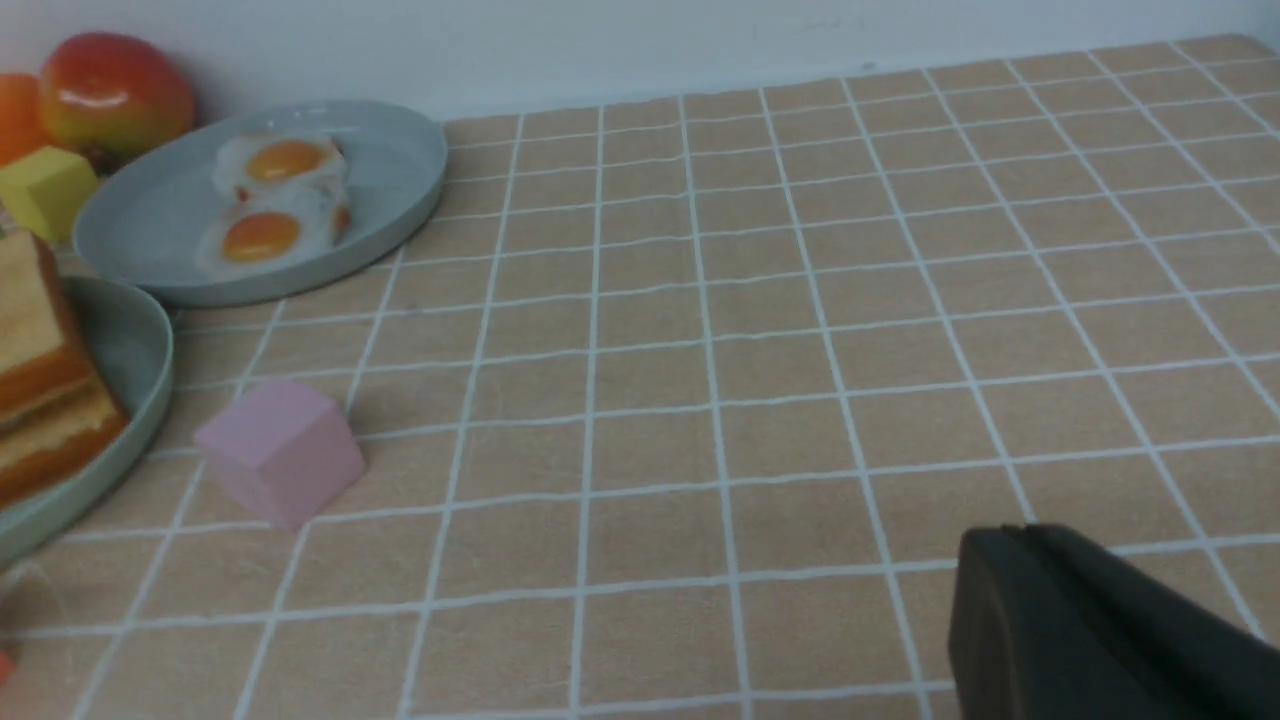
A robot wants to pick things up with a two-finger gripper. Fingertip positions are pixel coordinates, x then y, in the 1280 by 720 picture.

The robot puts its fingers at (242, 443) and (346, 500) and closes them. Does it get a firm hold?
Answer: Yes

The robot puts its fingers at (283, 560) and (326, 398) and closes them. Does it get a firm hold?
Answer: Yes

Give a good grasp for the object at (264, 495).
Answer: [[184, 511], [362, 410]]

